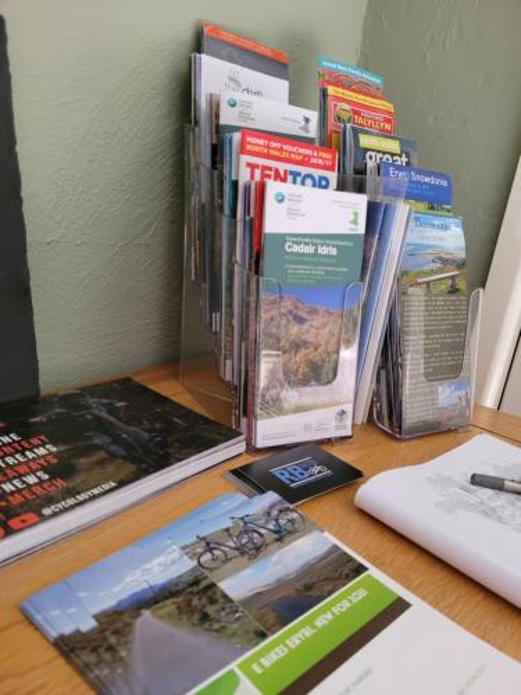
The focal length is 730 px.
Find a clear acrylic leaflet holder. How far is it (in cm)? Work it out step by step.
Position in the image: (236, 332)
Edge pixels: (186, 129), (306, 438)
Span in the image = √((306 - 186)² + (438 - 129)²) = 331 px
True span ≈ 28.1 cm
Depth = focal length × true span / span in the image = 730 × 28.1 / 331 = 62.0 cm
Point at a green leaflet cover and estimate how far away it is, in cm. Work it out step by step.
Position in the image: (307, 314)
Edge pixels: (299, 439), (316, 189)
Span in the image = √((316 - 299)² + (439 - 189)²) = 251 px
True span ≈ 20.3 cm
Depth = focal length × true span / span in the image = 730 × 20.3 / 251 = 59.0 cm
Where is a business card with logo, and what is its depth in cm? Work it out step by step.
Position in the image: (295, 474)
Edge pixels: (229, 477), (359, 470)
Span in the image = √((359 - 229)² + (477 - 470)²) = 130 px
True span ≈ 9.9 cm
Depth = focal length × true span / span in the image = 730 × 9.9 / 130 = 55.6 cm
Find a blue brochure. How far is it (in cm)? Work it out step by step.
Position in the image: (417, 185)
Edge pixels: (379, 173), (452, 198)
Span in the image = √((452 - 379)² + (198 - 173)²) = 77 px
True span ≈ 6.8 cm
Depth = focal length × true span / span in the image = 730 × 6.8 / 77 = 64.5 cm
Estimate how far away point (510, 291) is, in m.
0.79
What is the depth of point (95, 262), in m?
0.66
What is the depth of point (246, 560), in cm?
46.3
